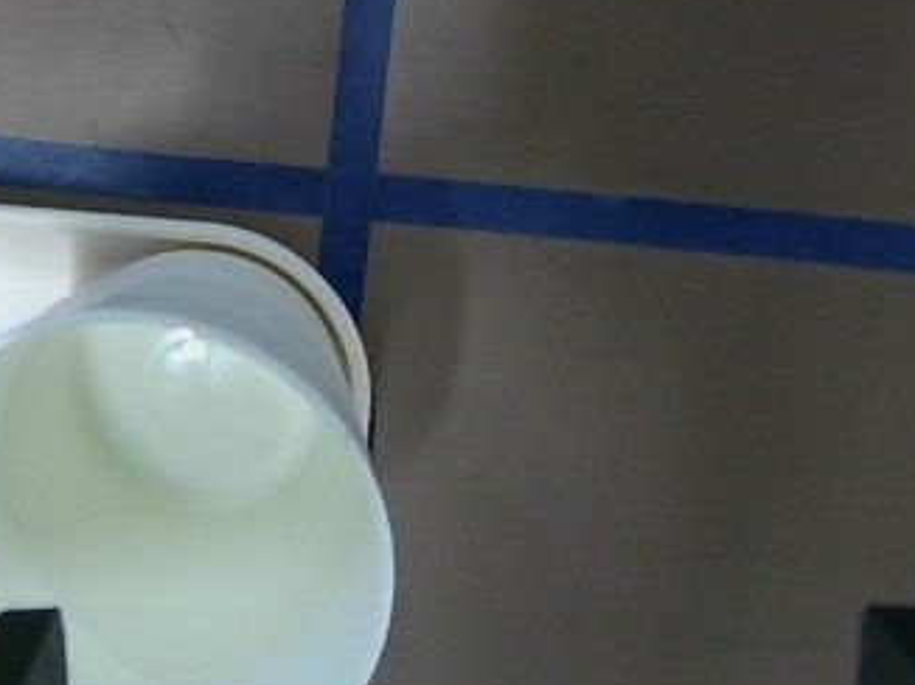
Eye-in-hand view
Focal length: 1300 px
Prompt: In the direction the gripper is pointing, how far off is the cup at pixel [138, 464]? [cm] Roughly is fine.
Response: 11

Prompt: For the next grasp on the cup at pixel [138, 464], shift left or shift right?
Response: left

